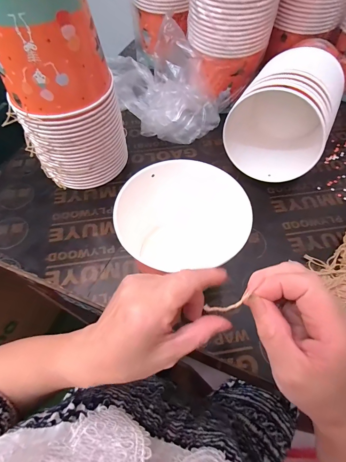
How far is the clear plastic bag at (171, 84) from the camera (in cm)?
56.1
